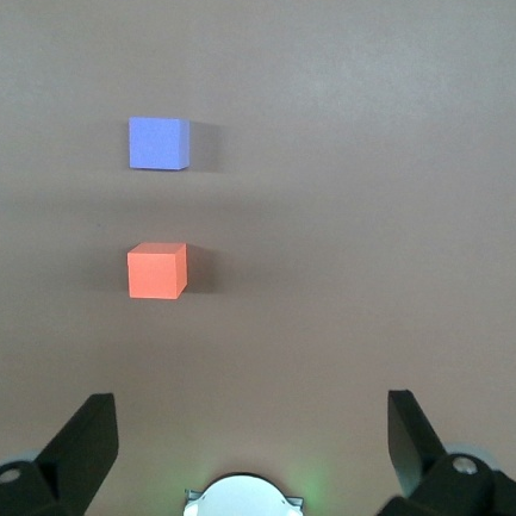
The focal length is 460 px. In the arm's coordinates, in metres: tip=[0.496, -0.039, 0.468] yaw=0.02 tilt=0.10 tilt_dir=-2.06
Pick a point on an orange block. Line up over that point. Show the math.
Orange block: pixel (156, 265)
Going straight down, the gripper lands at: (288, 205)
Gap right in the picture ≈ -0.166 m
Gap up in the picture ≈ -0.066 m
Picture right, in the arm's axes = (cos(yaw), sin(yaw)) = (cos(0.02), sin(0.02)) = (1.000, 0.020)
Picture up, in the arm's axes = (-sin(yaw), cos(yaw)) = (-0.020, 1.000)
Move = gap right * picture right + gap up * picture up = -0.166 * (1.000, 0.020) + (-0.066) * (-0.020, 1.000) = (-0.165, -0.069) m
New position = tip + move = (0.496, -0.039) + (-0.165, -0.069) = (0.331, -0.108) m
Distance to move = sqrt((-0.165)^2 + (-0.069)^2) = 0.179 m
Lined up to begin with (within 0.02 m)? 0.179 >= 0.02, so no
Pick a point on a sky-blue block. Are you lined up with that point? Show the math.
Sky-blue block: pixel (159, 141)
Going straight down, the gripper lands at: (288, 205)
Gap right in the picture ≈ -0.152 m
Gap up in the picture ≈ 0.088 m
Picture right, in the arm's axes = (cos(yaw), sin(yaw)) = (cos(0.02), sin(0.02)) = (1.000, 0.020)
Picture up, in the arm's axes = (-sin(yaw), cos(yaw)) = (-0.020, 1.000)
Move = gap right * picture right + gap up * picture up = -0.152 * (1.000, 0.020) + 0.088 * (-0.020, 1.000) = (-0.154, 0.085) m
New position = tip + move = (0.496, -0.039) + (-0.154, 0.085) = (0.342, 0.046) m
Distance to move = sqrt((-0.154)^2 + 0.085^2) = 0.176 m
Lined up (within 0.02 m)? 0.176 >= 0.02, so no
